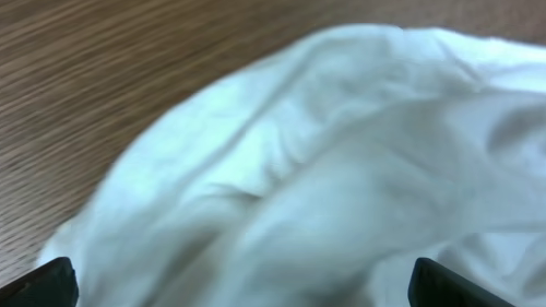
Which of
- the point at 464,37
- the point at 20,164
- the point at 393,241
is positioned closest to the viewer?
the point at 20,164

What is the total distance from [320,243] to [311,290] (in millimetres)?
18

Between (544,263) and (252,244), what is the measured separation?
126 mm

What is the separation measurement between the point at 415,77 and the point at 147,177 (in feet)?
0.388

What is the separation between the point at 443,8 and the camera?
168 millimetres

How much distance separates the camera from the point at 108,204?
0.403ft

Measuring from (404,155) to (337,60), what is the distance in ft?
0.155

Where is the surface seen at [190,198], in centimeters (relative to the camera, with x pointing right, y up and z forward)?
(-3.1, -1.7, 13.0)

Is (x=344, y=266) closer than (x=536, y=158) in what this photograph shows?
Yes

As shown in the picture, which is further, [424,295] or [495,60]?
[495,60]

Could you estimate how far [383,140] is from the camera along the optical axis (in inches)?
5.79

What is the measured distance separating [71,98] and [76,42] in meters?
0.022

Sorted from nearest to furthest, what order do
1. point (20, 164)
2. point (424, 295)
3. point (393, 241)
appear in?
point (424, 295)
point (20, 164)
point (393, 241)

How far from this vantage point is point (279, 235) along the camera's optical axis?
0.134 metres

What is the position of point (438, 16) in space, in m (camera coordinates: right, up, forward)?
(0.075, 0.062, 0.167)

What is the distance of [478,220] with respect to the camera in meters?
0.152

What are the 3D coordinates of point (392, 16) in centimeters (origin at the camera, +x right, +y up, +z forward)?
(5.3, 6.1, 16.1)

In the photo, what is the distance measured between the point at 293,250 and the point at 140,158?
0.218 ft

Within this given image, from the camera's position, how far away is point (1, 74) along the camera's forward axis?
0.396 ft

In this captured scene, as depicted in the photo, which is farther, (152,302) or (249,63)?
(249,63)

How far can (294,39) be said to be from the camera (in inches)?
5.85

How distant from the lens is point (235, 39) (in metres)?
0.143

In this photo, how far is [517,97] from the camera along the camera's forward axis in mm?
162
